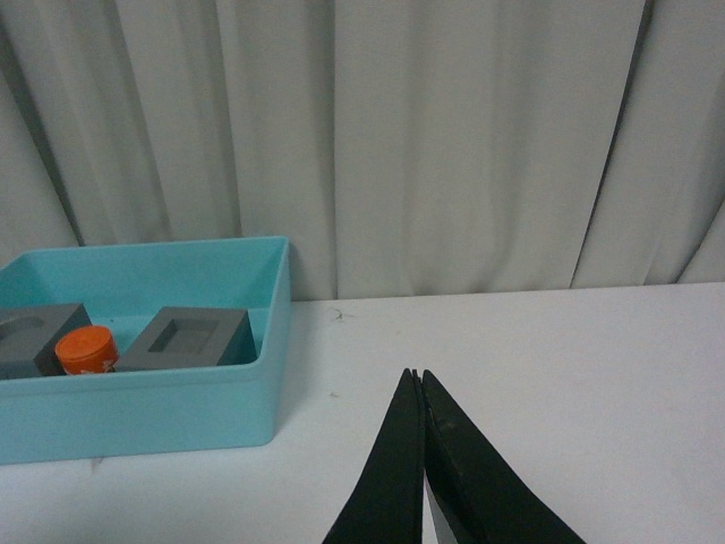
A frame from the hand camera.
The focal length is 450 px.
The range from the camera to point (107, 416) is 36.5 centimeters.
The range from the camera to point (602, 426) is 42.1 centimeters.
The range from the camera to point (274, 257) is 55.6 centimeters.
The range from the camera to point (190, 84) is 45.1 centimeters.
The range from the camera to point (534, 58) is 45.5 centimeters.
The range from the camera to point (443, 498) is 7.6 centimeters.
